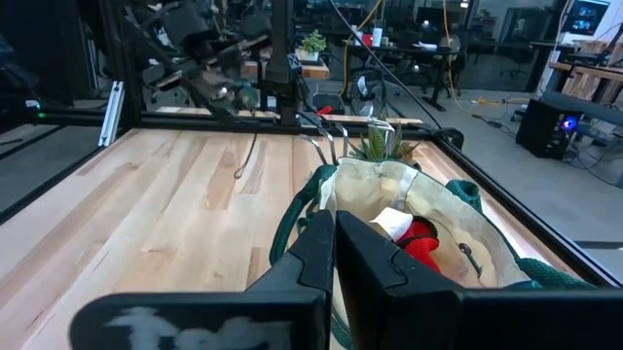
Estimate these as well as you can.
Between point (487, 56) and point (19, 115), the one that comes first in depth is point (19, 115).
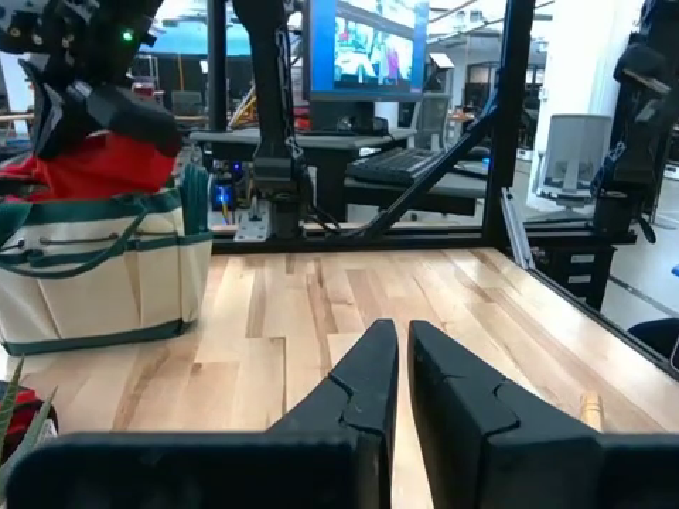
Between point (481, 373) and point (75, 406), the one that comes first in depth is point (481, 373).
